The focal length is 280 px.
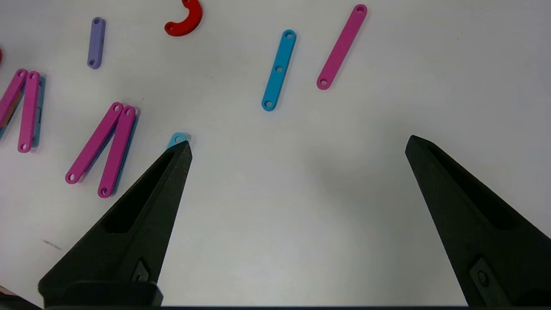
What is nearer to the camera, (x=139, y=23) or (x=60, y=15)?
(x=139, y=23)

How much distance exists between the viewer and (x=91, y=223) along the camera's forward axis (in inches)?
14.65

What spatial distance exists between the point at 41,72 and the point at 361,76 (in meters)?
0.492

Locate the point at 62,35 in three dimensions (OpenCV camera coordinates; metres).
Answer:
(-0.350, -0.200, 0.452)

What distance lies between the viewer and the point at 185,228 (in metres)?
0.349

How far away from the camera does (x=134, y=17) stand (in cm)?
43.5

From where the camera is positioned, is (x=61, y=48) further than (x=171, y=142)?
Yes

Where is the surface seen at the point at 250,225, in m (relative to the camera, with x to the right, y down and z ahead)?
(-0.032, 0.080, 0.336)

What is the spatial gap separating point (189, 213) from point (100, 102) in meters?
0.222

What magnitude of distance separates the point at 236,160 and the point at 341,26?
0.227 metres

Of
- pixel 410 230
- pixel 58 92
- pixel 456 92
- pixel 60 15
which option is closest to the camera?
pixel 410 230

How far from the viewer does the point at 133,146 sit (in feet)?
1.268

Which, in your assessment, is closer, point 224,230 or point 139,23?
point 224,230

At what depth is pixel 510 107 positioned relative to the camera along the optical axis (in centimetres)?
31.9

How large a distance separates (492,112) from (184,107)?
0.383 m

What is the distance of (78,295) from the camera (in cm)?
6.4

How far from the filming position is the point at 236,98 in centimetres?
37.6

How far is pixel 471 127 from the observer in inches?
12.61

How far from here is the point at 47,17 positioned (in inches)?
18.33

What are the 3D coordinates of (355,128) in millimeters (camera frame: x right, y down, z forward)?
(95, -37, 341)

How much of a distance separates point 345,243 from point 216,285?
15.8 centimetres

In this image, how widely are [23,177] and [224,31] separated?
360mm

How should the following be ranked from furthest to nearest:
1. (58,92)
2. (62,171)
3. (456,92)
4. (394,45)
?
(58,92), (62,171), (394,45), (456,92)
